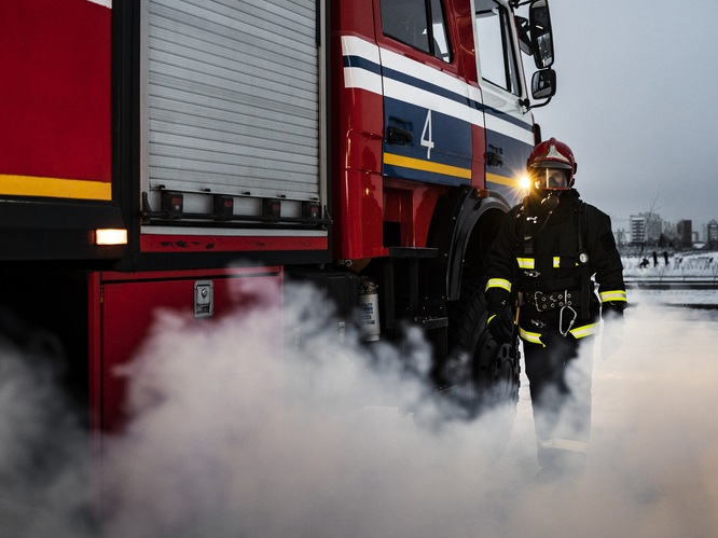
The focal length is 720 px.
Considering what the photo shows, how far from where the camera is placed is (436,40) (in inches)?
167

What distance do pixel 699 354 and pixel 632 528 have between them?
17.4 ft

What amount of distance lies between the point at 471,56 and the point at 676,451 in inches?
106

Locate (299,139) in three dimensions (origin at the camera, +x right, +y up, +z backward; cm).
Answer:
(-26, 57, -317)

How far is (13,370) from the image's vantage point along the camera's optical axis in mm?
2520

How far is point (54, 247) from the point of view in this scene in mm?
2180

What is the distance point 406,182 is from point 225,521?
6.40 feet

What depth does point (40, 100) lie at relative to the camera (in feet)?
7.00

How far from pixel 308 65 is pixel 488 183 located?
1.79m

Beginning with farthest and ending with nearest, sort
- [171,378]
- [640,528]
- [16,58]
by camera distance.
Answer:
[640,528]
[171,378]
[16,58]

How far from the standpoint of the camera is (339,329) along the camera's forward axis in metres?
3.43

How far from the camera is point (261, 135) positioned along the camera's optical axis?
2.97 m

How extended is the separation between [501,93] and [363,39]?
5.36 feet

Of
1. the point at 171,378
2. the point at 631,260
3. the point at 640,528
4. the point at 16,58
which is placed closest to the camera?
the point at 16,58

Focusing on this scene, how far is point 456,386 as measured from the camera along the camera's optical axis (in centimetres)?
435

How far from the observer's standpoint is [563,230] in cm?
380

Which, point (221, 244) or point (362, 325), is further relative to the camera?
point (362, 325)

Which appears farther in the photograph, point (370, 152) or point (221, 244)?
point (370, 152)

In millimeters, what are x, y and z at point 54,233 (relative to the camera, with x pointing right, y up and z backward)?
(-915, 107, -2174)

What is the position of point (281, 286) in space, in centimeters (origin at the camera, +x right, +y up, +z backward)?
(-32, -7, -303)

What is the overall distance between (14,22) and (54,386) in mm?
1172

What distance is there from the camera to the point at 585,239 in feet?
12.5

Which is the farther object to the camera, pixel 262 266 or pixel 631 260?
pixel 631 260
